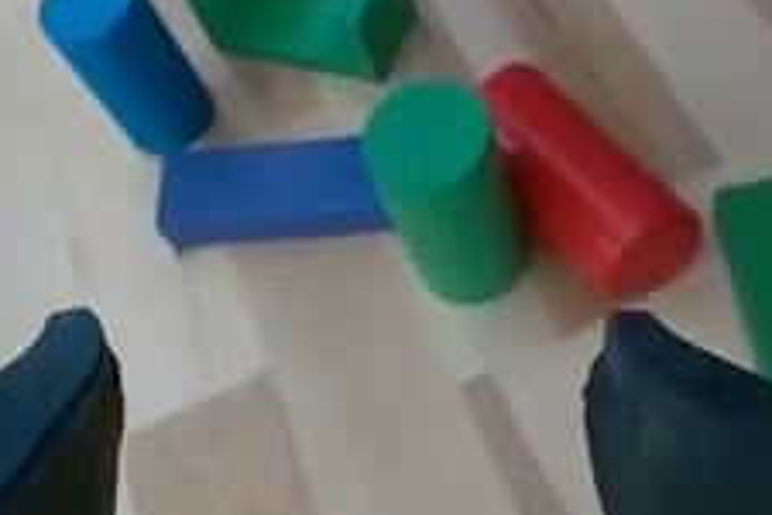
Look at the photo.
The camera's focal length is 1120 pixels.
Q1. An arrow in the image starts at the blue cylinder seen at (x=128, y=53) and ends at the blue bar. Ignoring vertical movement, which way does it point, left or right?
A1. right

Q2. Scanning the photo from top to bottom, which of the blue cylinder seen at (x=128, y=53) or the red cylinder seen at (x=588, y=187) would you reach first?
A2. the blue cylinder

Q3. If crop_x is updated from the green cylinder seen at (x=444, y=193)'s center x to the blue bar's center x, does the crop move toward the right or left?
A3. left

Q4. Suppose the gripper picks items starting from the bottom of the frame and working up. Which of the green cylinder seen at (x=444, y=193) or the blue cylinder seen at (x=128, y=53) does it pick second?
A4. the blue cylinder

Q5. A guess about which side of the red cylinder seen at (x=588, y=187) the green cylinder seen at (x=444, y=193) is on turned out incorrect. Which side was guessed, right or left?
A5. right

